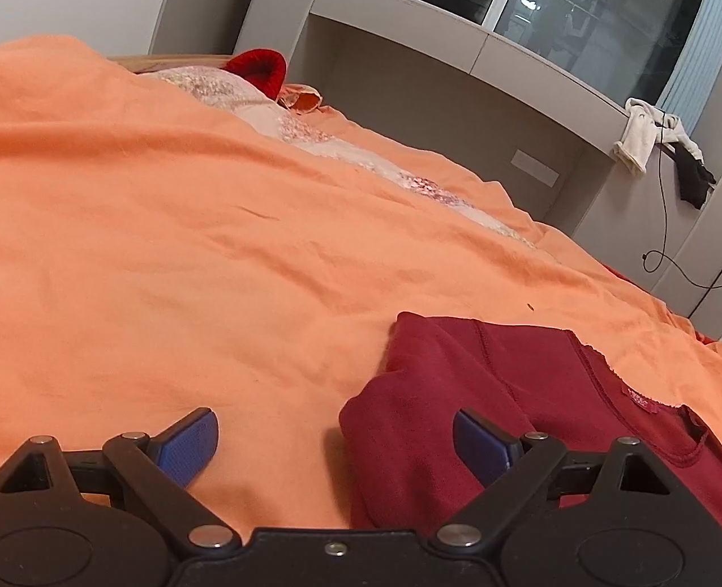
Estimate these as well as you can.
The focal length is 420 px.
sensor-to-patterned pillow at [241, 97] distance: 719 mm
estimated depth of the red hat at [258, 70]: 991 mm
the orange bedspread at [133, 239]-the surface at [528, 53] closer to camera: The orange bedspread at [133, 239]
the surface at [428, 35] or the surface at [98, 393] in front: The surface at [98, 393]
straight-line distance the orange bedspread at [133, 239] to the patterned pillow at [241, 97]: 601 mm
